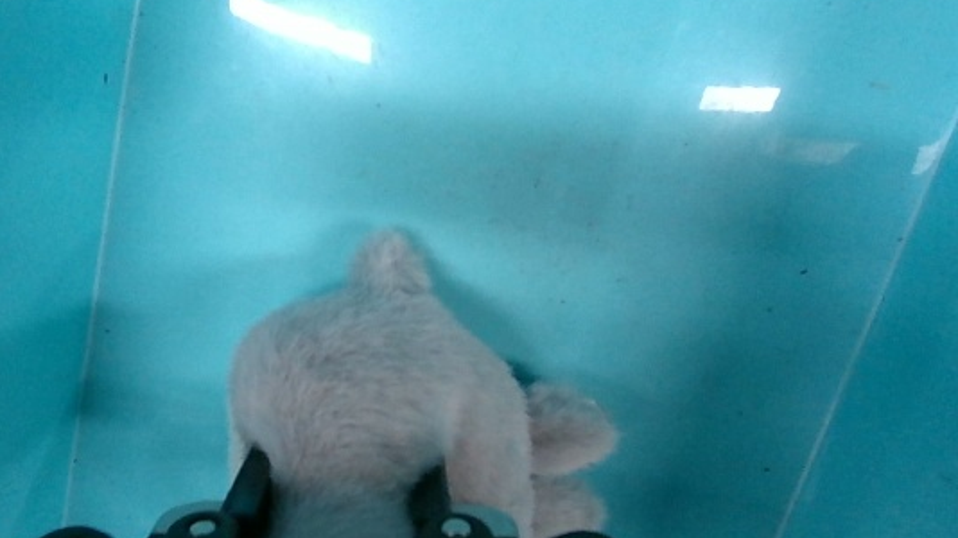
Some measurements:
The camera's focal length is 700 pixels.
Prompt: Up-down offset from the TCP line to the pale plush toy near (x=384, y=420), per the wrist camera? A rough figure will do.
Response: Up by 27 millimetres.

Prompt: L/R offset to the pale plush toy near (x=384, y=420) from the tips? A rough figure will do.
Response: Right by 9 millimetres.

